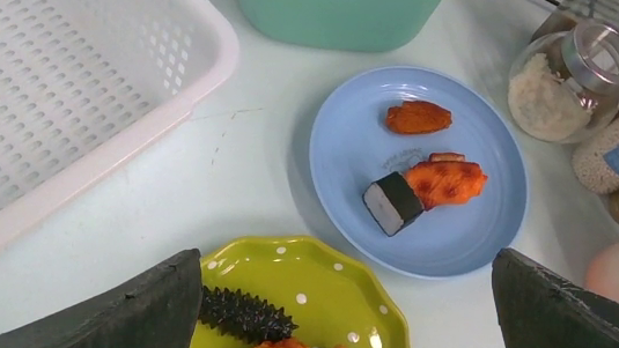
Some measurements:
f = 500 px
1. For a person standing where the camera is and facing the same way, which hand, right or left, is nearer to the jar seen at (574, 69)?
Right.
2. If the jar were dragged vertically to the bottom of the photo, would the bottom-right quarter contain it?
Yes.
